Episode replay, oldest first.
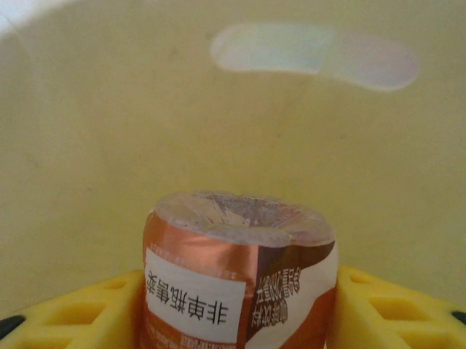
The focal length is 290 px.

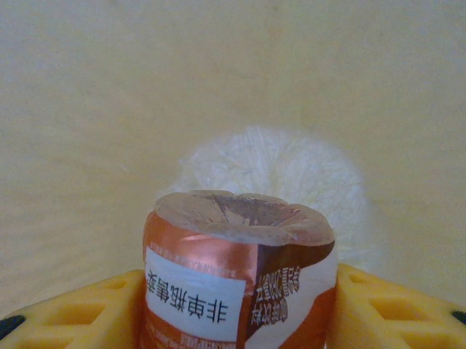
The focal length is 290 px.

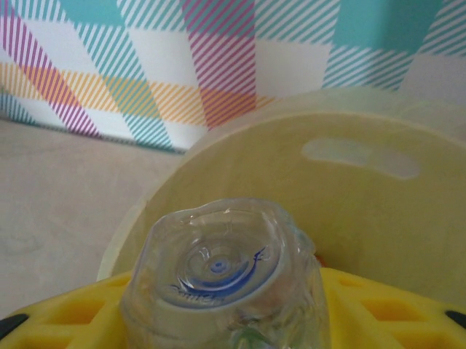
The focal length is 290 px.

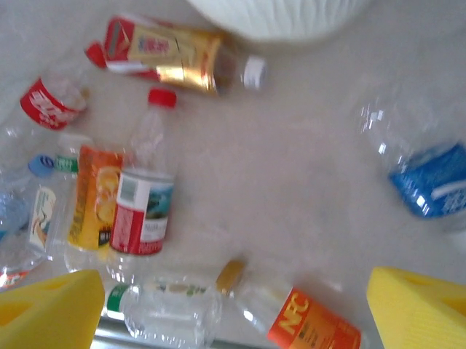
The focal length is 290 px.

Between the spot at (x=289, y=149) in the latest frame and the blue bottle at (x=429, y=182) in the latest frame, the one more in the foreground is the blue bottle at (x=429, y=182) in the latest frame.
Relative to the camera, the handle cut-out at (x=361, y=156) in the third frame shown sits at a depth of 229 millimeters.
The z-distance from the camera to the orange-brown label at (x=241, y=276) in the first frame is 61 millimeters.
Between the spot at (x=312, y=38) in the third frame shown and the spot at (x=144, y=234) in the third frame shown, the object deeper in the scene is the spot at (x=312, y=38) in the third frame shown.
